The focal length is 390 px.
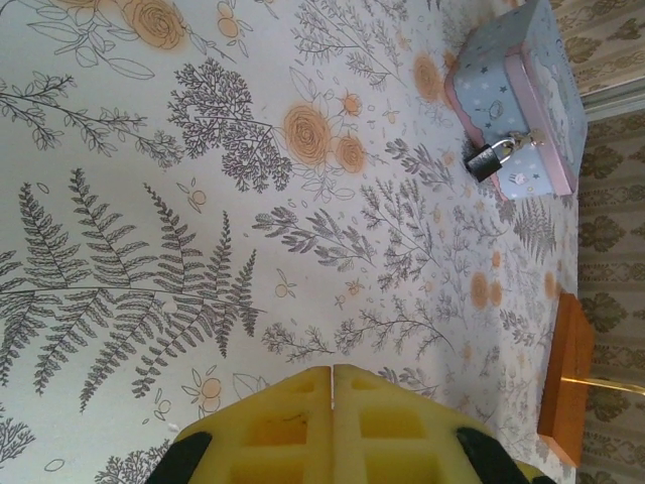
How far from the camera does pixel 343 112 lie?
0.29 metres

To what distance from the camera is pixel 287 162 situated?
24.8 centimetres

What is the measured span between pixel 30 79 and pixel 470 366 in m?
0.40

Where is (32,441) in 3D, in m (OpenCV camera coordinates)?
(-0.115, 0.078, 0.153)

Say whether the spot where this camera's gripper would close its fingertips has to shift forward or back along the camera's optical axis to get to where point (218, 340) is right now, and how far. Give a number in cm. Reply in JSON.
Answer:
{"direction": "forward", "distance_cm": 11.5}

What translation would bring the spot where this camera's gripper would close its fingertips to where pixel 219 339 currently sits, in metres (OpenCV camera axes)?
(-0.059, 0.017, 0.115)

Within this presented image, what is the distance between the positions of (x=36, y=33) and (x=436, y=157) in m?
0.31

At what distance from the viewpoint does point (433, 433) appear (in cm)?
6.2

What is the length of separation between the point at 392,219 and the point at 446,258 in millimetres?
87

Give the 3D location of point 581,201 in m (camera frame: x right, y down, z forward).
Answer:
(0.484, -0.079, 0.738)

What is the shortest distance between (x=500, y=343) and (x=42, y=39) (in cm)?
46.4

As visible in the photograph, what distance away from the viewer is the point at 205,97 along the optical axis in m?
0.21

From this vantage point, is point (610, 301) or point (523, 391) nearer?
point (523, 391)

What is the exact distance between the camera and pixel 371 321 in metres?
0.29

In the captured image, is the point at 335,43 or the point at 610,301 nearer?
the point at 335,43

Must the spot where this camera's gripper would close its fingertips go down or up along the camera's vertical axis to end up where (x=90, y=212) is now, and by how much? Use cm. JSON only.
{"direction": "up", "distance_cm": 4.8}

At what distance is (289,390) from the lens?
78 mm

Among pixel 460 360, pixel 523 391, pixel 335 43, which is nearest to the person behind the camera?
pixel 335 43

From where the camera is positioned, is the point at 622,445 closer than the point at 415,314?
No

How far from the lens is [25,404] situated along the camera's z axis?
0.15 m

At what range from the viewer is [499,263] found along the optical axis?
0.45m

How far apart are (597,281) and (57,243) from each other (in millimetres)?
787

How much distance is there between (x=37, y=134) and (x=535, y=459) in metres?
0.59

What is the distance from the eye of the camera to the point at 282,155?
0.25 meters

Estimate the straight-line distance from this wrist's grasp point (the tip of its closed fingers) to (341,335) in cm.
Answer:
17.9

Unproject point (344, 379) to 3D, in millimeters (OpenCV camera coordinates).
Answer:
(4, 29, 83)

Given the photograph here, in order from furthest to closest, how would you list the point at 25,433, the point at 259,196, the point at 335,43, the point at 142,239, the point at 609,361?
the point at 609,361 > the point at 335,43 > the point at 259,196 > the point at 142,239 > the point at 25,433
